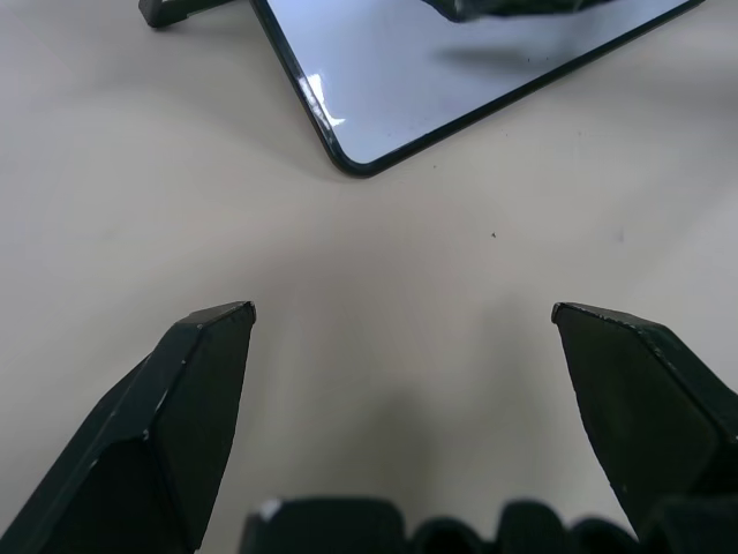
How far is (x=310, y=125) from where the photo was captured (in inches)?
7.30

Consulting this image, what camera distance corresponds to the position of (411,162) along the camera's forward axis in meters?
0.181

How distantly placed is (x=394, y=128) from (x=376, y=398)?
0.346 ft

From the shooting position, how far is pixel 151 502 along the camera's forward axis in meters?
0.062

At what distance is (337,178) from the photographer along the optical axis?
0.570 ft

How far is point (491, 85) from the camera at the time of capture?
0.193m

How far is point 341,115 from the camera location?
0.554 ft

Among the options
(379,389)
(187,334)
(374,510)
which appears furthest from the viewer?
(379,389)

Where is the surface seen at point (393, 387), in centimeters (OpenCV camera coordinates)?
(0.7, 3.1, 12.8)

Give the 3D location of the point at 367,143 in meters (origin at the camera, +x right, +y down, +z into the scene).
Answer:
(-0.001, -0.051, 0.173)

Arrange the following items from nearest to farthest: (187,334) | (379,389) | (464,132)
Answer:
(187,334) → (379,389) → (464,132)

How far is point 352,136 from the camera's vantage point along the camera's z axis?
170 millimetres

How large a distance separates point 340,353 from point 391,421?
0.024 metres

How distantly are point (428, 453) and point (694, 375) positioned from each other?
6.8 centimetres

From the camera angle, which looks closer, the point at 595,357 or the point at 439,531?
the point at 439,531

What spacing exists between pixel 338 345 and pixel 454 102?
116mm

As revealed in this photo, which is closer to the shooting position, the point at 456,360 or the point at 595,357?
the point at 595,357

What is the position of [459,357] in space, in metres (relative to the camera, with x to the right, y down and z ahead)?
(0.026, 0.023, 0.132)

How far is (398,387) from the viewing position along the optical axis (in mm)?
128

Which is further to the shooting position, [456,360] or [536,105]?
[536,105]

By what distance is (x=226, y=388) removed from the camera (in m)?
0.083

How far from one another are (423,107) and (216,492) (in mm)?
156
